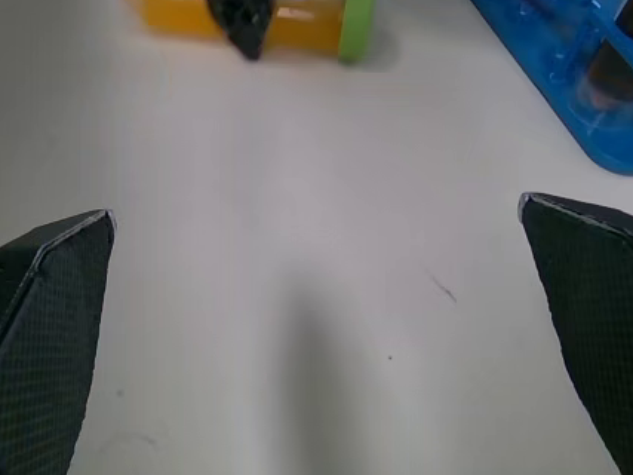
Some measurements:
From the camera, how far is the spot at pixel 312,403 (inches)? Round it. Just the number. 6
From the camera, how far is the spot at pixel 217,55 (inches)? Round it. Just the number. 10
From the camera, how far is the spot at pixel 230,261 (inches)? Round it. Just the number. 7
From the camera, how far is the spot at pixel 205,410 (inches)? Round it. Just the number. 6
From the camera, how far is the spot at pixel 189,239 (inches)? Round it. Just the number. 7
From the camera, how far is the spot at pixel 292,275 (inches)? Round it. Just the number. 7
Compute the depth of the spot at pixel 343,49 in camera coordinates. In inches, please. Round it. Just the number. 10
Estimate, in the real 3D scene, the distance from the spot at pixel 343,49 to the spot at pixel 312,403. In inches, please. Round it. Just the number. 6
